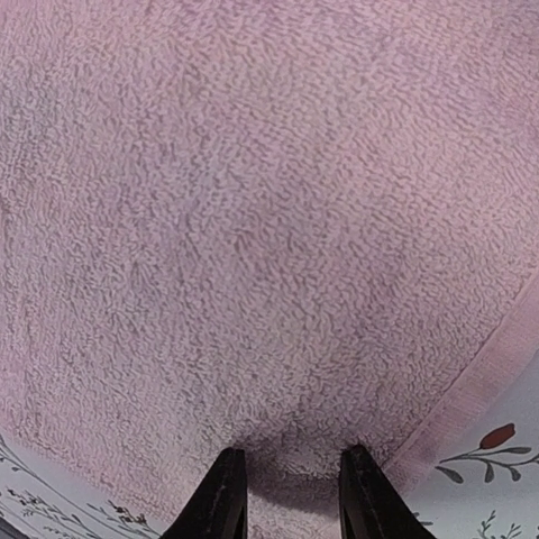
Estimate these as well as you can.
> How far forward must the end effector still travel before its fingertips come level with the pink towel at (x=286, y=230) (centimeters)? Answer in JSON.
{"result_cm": 1.1}
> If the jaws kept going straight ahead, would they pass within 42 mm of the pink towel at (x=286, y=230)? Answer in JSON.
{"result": false}
